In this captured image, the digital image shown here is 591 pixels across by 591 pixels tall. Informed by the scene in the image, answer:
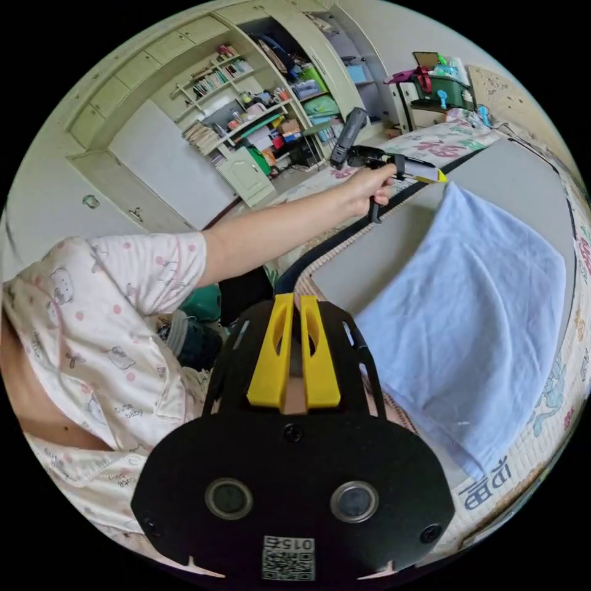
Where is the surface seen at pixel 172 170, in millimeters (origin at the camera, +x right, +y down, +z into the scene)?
(-2850, -3195, 2808)

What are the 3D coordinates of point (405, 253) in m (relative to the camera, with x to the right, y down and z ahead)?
(0.227, -0.100, 0.294)

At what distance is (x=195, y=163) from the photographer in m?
2.913

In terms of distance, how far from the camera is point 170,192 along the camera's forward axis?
318.8cm

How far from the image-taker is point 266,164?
10.205ft

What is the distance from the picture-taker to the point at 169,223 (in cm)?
345.4

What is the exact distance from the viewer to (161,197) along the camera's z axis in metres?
3.182

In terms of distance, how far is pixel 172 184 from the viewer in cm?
307.1

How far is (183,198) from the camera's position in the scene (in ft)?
11.291

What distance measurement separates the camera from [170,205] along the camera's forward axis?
3435mm

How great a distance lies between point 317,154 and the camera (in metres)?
2.869

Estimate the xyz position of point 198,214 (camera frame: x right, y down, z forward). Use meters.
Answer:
(-2.493, -2.390, 3.900)
